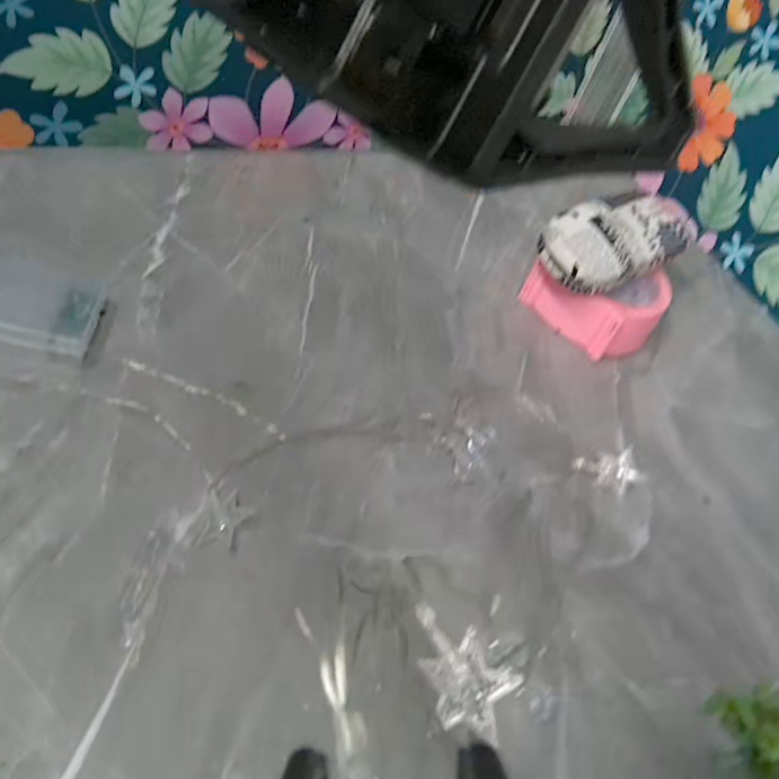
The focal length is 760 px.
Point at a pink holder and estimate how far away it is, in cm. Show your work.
Location: (609, 324)
Opposite edges: (534, 310), (661, 317)
Apparent size = √((661 - 534)² + (317 - 310)²) = 127 px
Actual size ≈ 9.1 cm
Depth = focal length × actual size / apparent size = 760 × 9.1 / 127 = 54.5 cm
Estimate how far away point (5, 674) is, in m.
0.300
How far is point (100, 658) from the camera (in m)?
0.316
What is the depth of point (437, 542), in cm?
41.2
